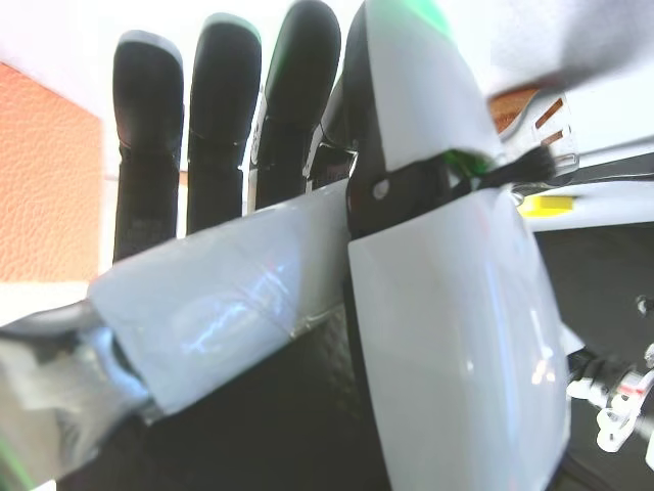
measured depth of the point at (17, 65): 0.143 meters.
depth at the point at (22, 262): 0.152 meters.
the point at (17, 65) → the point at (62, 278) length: 0.107 meters.
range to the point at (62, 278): 0.175 meters.
